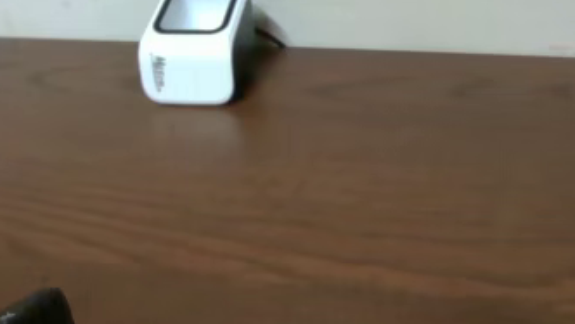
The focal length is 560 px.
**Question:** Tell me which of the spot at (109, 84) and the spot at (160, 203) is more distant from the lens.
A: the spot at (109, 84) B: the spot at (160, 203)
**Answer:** A

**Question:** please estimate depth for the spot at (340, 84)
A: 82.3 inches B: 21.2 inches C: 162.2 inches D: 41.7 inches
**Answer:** B

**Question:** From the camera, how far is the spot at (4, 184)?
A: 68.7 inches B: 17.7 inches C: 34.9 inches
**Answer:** B

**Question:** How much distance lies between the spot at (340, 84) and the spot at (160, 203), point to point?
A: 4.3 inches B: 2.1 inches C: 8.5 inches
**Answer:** C

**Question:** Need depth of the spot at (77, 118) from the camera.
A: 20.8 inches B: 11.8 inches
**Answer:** A

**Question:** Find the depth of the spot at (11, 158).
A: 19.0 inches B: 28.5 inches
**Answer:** A

